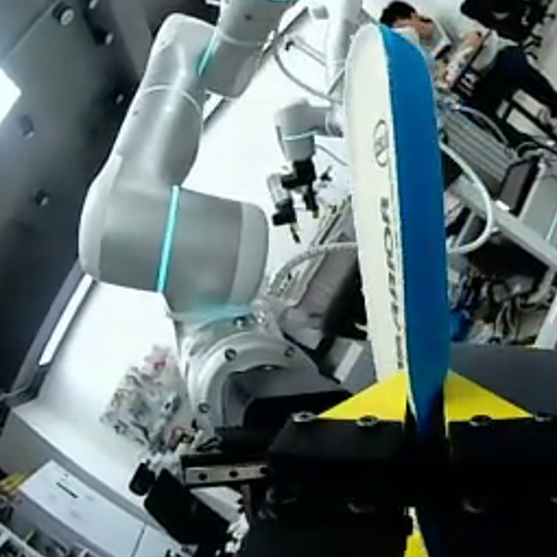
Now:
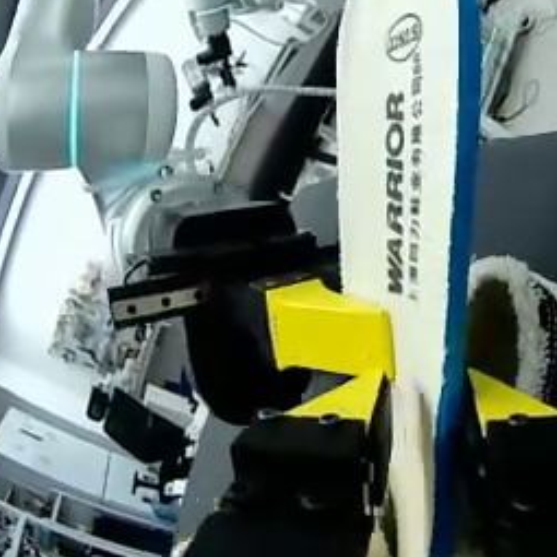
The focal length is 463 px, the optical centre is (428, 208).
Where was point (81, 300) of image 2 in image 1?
[142, 379]
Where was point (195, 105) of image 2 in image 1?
[278, 222]
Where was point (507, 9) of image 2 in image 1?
out of view
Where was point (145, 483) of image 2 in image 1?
out of view
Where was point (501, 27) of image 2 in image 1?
out of view
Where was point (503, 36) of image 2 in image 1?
out of view
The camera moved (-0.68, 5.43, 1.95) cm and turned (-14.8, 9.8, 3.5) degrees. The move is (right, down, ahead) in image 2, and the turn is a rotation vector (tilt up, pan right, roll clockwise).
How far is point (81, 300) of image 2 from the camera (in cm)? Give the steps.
Match in image 1: (142, 379)
Lens distortion: too large to triangulate
Depth by eye ≈ 351.0 cm
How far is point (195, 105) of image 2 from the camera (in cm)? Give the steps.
Match in image 1: (278, 222)
Lens distortion: too large to triangulate
Depth by eye ≈ 180.5 cm
